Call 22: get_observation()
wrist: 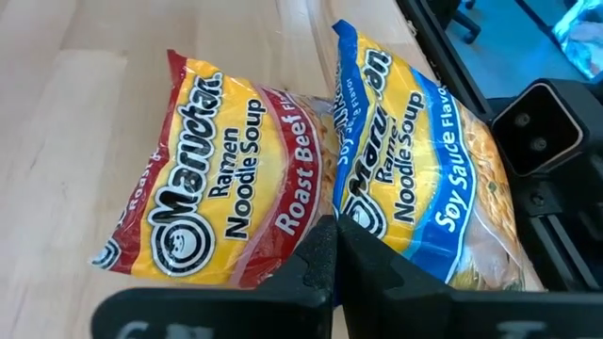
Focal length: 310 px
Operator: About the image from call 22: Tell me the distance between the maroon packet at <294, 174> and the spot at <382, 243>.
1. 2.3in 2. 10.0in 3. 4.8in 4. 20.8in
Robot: 1
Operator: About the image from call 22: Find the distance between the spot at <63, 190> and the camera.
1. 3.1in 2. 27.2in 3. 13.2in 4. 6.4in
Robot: 4
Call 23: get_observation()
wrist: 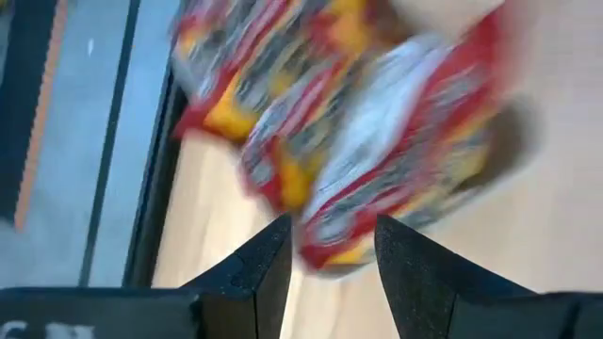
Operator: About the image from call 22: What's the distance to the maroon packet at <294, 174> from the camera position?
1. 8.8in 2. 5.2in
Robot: 2
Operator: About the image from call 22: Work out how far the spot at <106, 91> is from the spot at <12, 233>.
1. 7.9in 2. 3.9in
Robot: 2
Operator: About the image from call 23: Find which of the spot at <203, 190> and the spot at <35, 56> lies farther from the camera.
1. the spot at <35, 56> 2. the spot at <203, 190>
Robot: 1
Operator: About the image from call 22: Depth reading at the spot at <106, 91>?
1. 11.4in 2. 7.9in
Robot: 2
